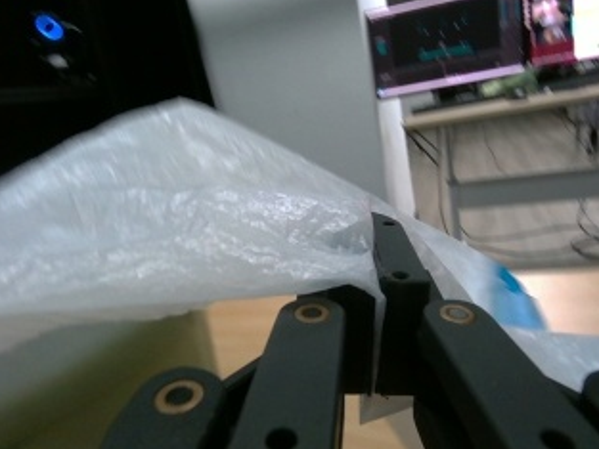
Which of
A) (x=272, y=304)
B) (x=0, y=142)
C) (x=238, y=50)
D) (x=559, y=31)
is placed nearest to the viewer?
(x=272, y=304)

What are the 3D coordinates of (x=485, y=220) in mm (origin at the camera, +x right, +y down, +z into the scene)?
(1067, -22, 2330)

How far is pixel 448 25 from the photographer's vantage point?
5.321 ft

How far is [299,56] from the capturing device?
1.76 m

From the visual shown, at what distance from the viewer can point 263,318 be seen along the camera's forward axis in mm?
550

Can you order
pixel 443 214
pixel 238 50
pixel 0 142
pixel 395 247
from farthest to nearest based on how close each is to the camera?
pixel 443 214 → pixel 238 50 → pixel 0 142 → pixel 395 247

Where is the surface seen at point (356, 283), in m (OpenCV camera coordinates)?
(0.011, 0.012, 0.081)

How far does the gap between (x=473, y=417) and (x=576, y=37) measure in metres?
1.89

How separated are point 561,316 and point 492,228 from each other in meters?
1.96

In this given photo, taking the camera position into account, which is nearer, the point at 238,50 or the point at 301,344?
the point at 301,344

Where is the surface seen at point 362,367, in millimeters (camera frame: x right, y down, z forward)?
(13, 29, 82)

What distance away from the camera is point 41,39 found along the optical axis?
134.0 cm

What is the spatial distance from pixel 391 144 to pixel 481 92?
1.556 ft

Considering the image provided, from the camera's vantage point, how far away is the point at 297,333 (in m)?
0.07

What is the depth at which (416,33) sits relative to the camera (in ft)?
5.45

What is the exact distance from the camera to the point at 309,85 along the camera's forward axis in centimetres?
179.0

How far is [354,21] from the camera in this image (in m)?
1.66

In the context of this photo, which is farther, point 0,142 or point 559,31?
point 559,31

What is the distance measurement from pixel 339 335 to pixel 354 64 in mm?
1801

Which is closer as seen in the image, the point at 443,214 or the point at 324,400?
the point at 324,400

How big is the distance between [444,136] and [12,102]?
5.041 feet

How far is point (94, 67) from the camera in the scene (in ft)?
4.77

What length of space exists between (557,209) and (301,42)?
1666 millimetres
